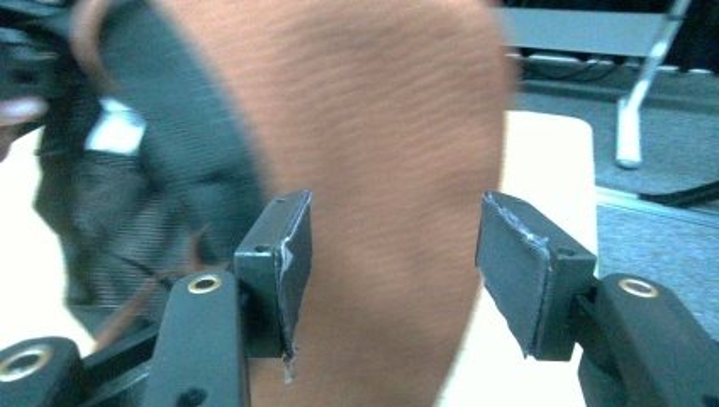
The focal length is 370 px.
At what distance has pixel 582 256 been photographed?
6.9 centimetres

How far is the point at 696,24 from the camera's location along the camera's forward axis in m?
1.624

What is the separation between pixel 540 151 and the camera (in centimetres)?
45.2

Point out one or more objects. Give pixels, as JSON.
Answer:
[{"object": "blurred brown brim", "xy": [373, 128]}]

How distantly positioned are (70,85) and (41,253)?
0.311 metres

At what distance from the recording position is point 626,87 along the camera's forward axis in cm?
173.5

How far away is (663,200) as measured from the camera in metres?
1.171

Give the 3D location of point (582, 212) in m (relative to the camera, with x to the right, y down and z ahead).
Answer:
(0.227, 0.010, 0.373)

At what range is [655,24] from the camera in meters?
1.387

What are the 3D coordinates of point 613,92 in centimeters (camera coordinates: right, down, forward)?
(119.1, -51.9, 171.4)

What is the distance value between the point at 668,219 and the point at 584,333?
4.603 feet

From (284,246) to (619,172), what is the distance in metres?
1.574

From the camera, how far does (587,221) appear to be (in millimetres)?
363

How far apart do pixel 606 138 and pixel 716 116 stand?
0.501m

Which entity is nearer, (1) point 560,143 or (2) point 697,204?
(1) point 560,143

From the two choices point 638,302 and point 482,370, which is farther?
point 482,370

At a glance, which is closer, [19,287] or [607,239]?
[19,287]

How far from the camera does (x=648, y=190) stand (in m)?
1.238
